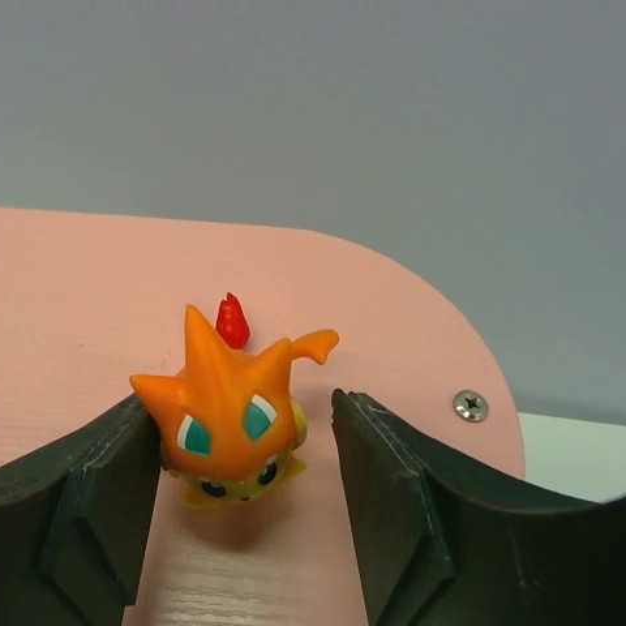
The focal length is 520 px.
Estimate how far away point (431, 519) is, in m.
0.070
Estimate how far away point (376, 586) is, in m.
0.096
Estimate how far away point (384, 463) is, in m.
0.090
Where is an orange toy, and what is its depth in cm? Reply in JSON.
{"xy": [230, 420], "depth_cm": 11.8}
